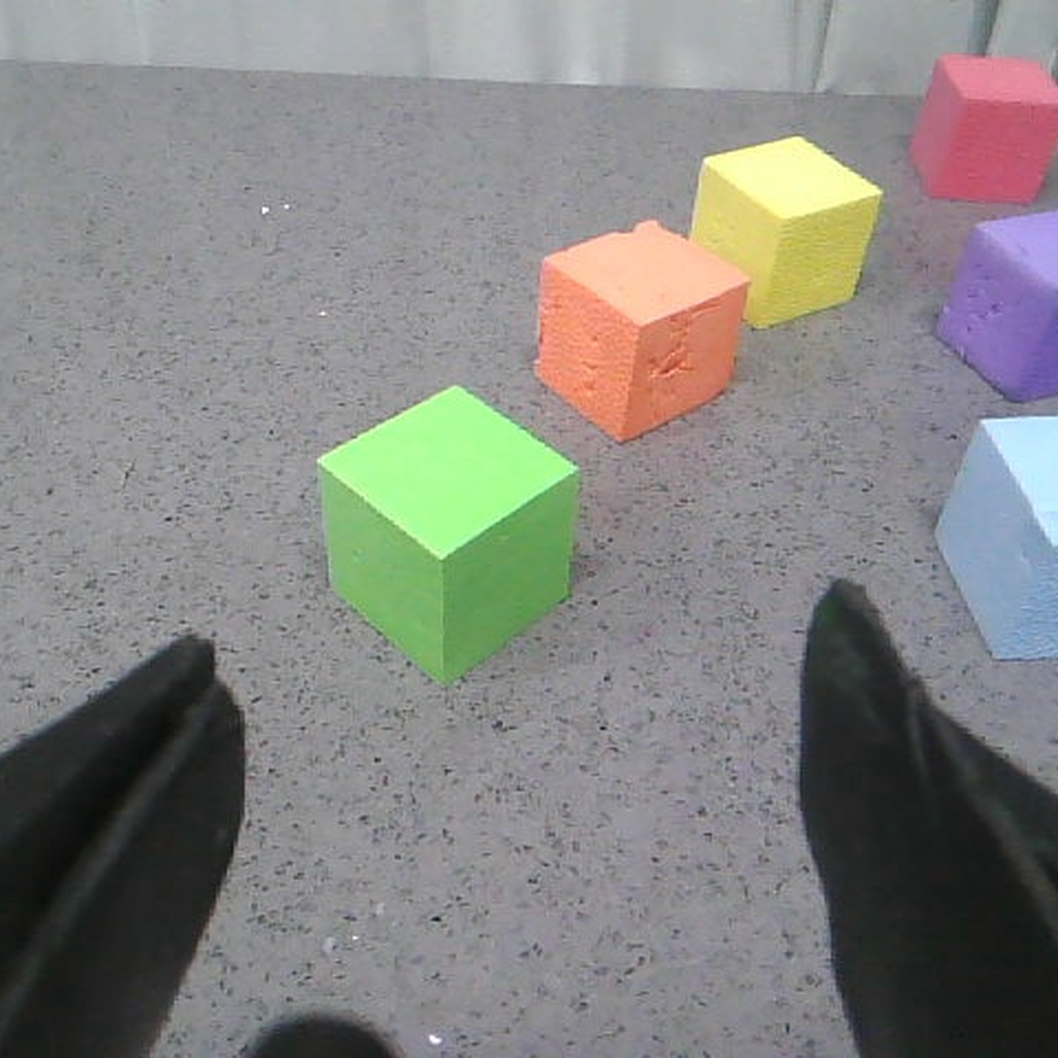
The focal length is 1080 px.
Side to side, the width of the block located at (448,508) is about 4 inches.
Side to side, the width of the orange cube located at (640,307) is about 3 inches.
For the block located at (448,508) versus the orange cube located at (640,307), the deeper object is the orange cube.
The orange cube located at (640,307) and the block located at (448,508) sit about 5 inches from each other.
